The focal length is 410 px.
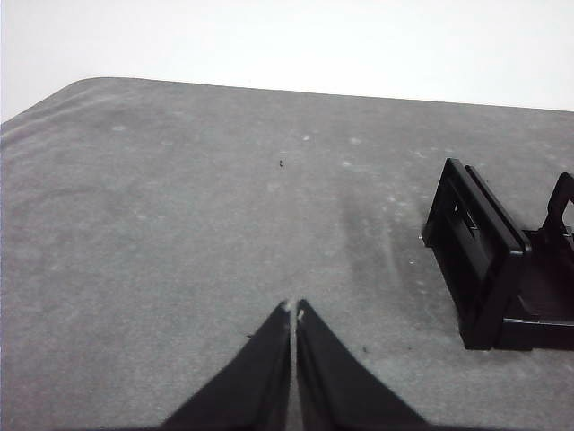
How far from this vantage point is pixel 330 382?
0.257 ft

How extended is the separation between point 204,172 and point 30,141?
0.219 metres

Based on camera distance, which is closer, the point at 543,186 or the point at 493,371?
the point at 493,371

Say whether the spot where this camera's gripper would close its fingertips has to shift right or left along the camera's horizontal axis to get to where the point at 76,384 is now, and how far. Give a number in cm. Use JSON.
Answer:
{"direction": "left", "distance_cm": 12.0}

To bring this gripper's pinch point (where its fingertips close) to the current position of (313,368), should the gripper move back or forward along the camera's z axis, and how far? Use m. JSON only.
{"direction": "back", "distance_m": 0.037}

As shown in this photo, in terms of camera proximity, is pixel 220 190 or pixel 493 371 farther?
pixel 220 190

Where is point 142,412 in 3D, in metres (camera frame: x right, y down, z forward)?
(-0.079, 0.103, 0.214)

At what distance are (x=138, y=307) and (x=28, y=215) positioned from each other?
0.162 m

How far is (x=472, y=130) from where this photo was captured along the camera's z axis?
1.953 ft

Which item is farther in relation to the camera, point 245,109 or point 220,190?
point 245,109

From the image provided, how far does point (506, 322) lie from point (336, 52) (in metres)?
0.524

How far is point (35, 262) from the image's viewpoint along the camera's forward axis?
305mm

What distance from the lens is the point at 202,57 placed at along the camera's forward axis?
2.206 ft

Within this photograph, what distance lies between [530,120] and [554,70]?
95 millimetres

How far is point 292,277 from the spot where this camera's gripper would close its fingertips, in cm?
18.6

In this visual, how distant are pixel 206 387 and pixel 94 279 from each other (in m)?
0.250

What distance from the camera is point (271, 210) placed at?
15.13 inches

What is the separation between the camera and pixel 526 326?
25.4 centimetres

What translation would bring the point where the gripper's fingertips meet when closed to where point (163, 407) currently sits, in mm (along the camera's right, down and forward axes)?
(-70, 72, 94)

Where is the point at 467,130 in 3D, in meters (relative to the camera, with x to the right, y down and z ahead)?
(0.253, -0.124, 0.594)

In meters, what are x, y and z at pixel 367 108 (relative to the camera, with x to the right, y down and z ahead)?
(0.118, -0.173, 0.653)

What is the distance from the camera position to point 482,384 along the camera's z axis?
241mm

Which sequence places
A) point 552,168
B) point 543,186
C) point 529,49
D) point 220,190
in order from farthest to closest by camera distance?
point 529,49
point 552,168
point 543,186
point 220,190

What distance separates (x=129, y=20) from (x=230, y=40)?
16.0 cm

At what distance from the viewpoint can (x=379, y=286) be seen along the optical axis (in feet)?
1.003

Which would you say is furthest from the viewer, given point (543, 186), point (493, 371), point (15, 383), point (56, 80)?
point (56, 80)

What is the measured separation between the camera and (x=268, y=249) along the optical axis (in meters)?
0.335
